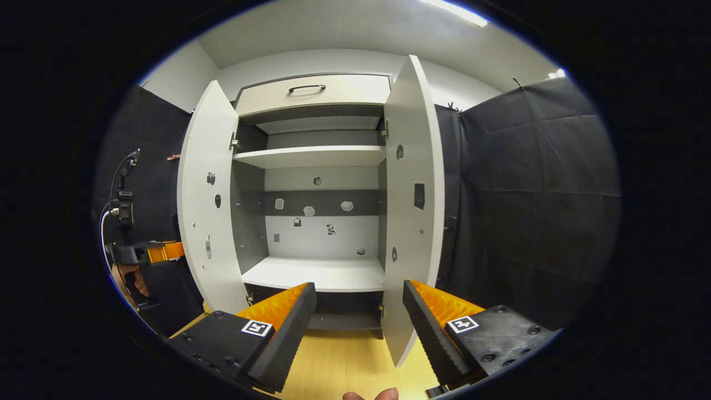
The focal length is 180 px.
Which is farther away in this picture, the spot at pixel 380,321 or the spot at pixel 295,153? The spot at pixel 380,321.
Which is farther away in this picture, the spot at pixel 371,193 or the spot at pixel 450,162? The spot at pixel 450,162.
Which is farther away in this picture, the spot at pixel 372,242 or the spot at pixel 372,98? The spot at pixel 372,242.
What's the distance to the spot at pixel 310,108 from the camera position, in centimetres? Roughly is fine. Around 41 cm.
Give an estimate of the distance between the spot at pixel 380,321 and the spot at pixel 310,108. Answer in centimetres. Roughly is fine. Just about 82 cm.
